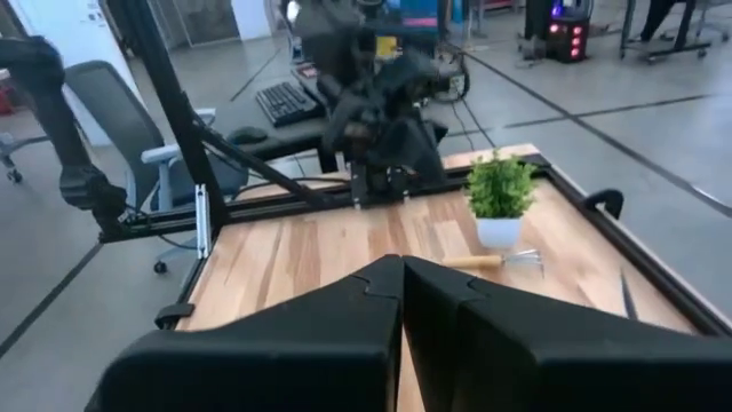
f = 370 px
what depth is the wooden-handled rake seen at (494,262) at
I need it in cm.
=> 59.3cm.
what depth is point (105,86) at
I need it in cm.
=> 164.7cm.
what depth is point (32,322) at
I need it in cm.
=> 182.4cm.
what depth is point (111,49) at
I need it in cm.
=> 344.8cm.
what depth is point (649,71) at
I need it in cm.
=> 384.6cm.
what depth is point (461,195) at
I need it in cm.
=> 80.2cm.
